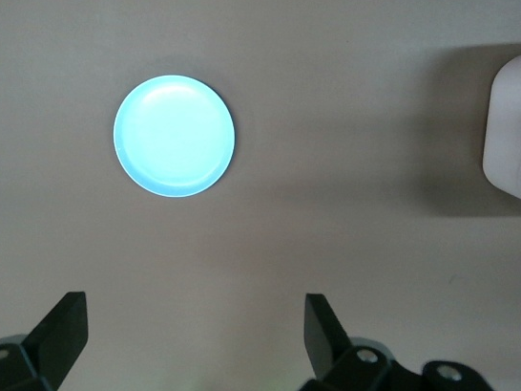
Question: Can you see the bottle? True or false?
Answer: False.

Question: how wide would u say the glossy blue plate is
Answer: Just about 18.7 centimetres.

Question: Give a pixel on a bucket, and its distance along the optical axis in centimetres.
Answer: The camera can't see the bucket from here.

